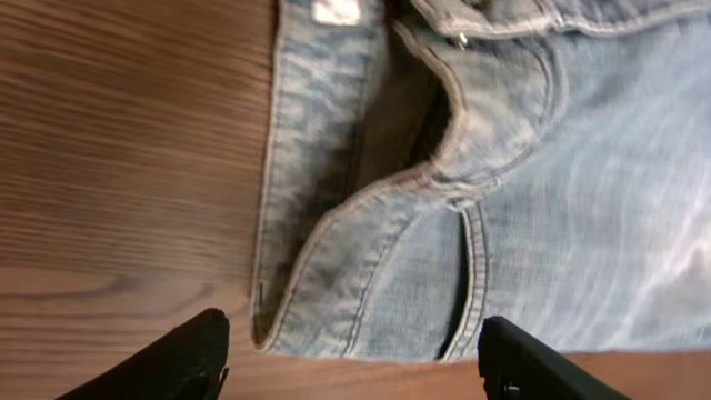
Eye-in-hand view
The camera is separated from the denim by 7 in.
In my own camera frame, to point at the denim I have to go up.
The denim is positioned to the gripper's right.
